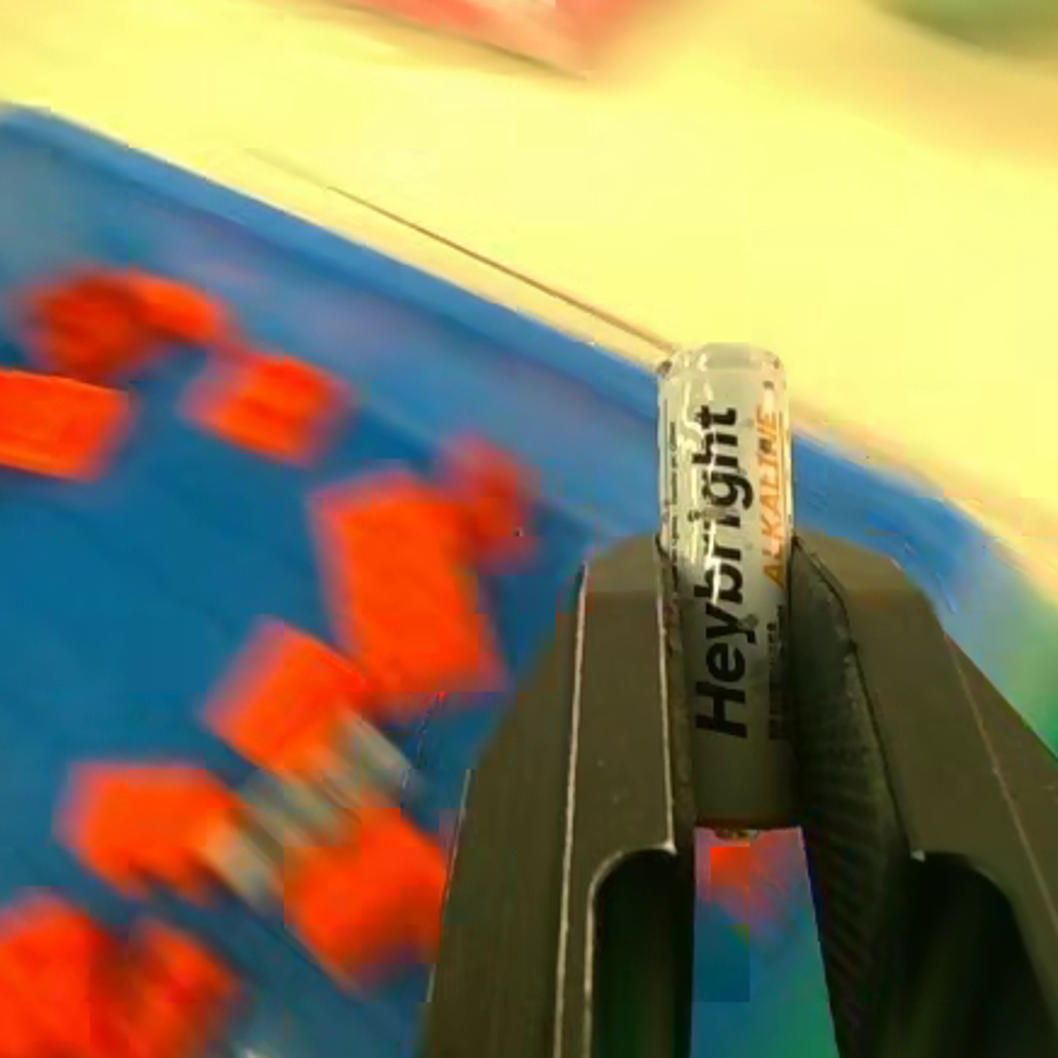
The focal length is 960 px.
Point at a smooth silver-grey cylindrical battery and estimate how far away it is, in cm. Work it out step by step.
Location: (726, 471)
Endpoints: (725, 345), (729, 826)
Size in the image = √((729 − 725)² + (826 − 345)²) = 481 px
Actual size ≈ 4.6 cm
Depth = focal length × actual size ÷ size in the image = 960 × 4.6 ÷ 481 = 9.2 cm
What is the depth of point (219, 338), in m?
0.298
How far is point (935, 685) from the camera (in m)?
0.067
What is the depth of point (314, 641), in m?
0.238
